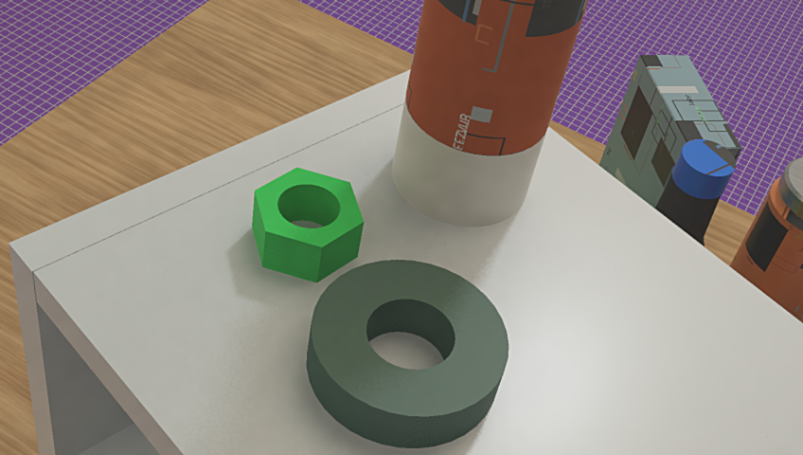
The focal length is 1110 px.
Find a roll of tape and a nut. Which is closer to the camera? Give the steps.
Roll of tape: at (388, 389), depth ≈ 37.4 cm
Nut: at (311, 206), depth ≈ 44.5 cm
Depths: 37.4 < 44.5
Answer: roll of tape
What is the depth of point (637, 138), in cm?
74.3
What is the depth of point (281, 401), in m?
0.387
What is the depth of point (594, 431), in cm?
39.8
